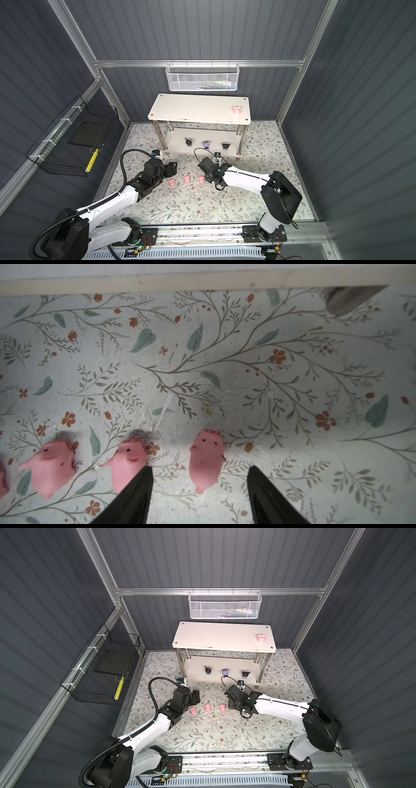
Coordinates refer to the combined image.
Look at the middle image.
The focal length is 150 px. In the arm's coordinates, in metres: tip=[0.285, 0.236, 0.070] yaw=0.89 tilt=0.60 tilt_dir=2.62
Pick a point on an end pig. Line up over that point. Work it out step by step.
End pig: pixel (207, 459)
Where the gripper would land: (203, 456)
Error right in the image ≈ 0.003 m
Error up in the image ≈ -0.002 m
Image right, in the arm's axes = (cos(yaw), sin(yaw)) = (cos(0.89), sin(0.89)) = (0.629, 0.777)
Image up, in the arm's axes = (-sin(yaw), cos(yaw)) = (-0.777, 0.629)
Move = error right · image right + error up · image up = 0.003 · (0.629, 0.777) + (-0.002) · (-0.777, 0.629) = (0.003, 0.001) m
New position = tip + move = (0.285, 0.236) + (0.003, 0.001) = (0.288, 0.237) m
Distance to move = √(0.003² + 0.001²) = 0.003 m
Lined up already (within 0.02 m)? 0.003 < 0.02, so yes
